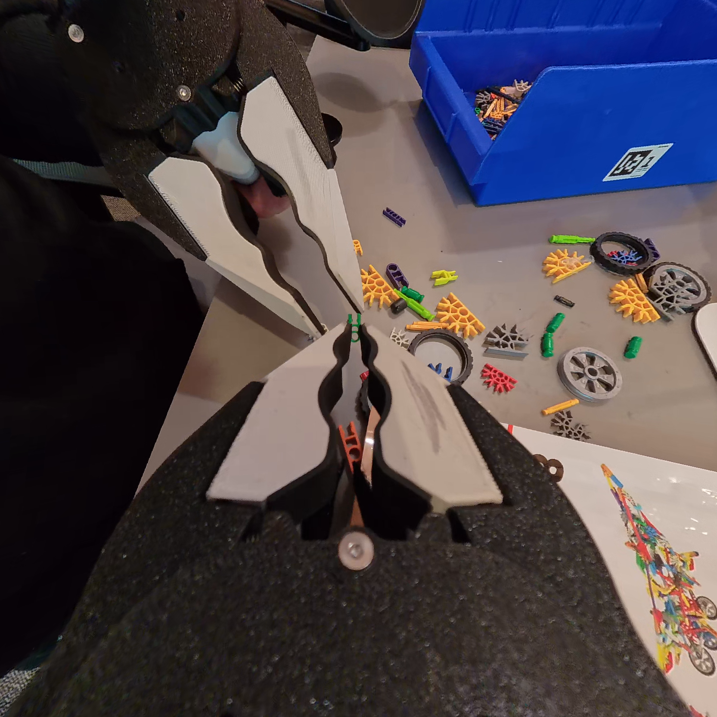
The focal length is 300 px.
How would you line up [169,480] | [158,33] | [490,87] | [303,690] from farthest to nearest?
1. [490,87]
2. [158,33]
3. [169,480]
4. [303,690]

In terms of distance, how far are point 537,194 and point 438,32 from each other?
0.203 m

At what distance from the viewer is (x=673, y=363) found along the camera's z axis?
215mm

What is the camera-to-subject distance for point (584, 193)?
28.4 centimetres

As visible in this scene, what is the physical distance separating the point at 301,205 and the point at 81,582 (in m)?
0.249

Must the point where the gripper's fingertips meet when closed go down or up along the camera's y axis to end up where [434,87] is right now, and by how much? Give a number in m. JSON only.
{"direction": "up", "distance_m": 0.239}

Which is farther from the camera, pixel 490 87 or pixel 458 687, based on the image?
pixel 490 87

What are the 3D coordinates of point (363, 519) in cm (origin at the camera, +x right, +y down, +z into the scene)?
(0.3, 8.9, 16.6)

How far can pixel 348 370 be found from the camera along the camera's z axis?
205mm

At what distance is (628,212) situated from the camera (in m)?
0.281

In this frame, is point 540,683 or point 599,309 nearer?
point 540,683

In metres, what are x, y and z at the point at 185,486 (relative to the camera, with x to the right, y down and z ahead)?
(-0.038, 0.028, 0.065)

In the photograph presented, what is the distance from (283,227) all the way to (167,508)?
0.246 metres

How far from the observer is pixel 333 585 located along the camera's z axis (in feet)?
0.155

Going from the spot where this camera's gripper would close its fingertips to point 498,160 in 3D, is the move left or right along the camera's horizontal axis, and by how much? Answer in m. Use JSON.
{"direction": "right", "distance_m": 0.107}

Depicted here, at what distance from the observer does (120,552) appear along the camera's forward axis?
54mm

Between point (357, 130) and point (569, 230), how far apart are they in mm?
236

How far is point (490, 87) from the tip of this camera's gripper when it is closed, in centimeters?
38.9

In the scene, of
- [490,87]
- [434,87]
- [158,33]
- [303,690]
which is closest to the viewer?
[303,690]

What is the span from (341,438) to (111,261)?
0.672 feet

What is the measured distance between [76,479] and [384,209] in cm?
28.7

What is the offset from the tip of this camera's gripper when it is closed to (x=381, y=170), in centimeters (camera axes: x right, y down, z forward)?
(2.2, -17.0, 14.4)

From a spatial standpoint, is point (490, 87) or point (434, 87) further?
point (490, 87)

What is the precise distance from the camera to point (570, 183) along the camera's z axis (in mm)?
270

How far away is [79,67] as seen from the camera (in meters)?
0.118

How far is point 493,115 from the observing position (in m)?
0.331

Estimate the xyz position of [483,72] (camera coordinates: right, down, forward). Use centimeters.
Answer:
(14.2, -32.5, 34.2)
